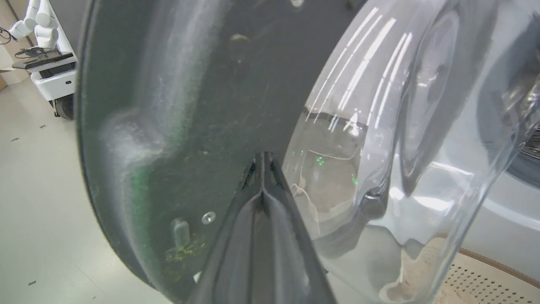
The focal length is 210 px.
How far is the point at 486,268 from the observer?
0.397 metres

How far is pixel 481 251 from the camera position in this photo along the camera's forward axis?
439 mm

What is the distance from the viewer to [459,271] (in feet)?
1.416

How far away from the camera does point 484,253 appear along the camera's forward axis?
1.443 ft
